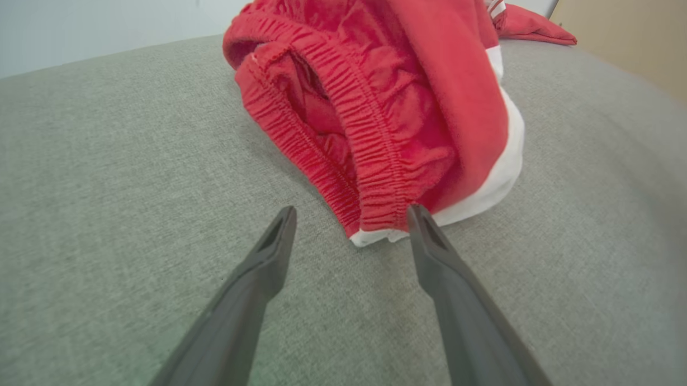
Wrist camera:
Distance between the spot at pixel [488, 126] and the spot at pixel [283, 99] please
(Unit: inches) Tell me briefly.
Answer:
The distance of the spot at pixel [488, 126] from the spot at pixel [283, 99] is about 3.7in.
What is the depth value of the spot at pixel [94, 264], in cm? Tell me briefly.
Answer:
In this image, the depth of the spot at pixel [94, 264] is roughly 10.5cm.
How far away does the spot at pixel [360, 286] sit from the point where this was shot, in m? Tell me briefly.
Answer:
The estimated depth of the spot at pixel [360, 286] from the camera is 0.115m.
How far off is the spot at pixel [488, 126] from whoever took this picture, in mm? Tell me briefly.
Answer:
From where the picture was taken, the spot at pixel [488, 126] is about 111mm away.
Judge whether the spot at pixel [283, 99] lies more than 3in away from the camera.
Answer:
Yes
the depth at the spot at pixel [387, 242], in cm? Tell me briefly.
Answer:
The distance between the lens and the spot at pixel [387, 242] is 13.1cm.
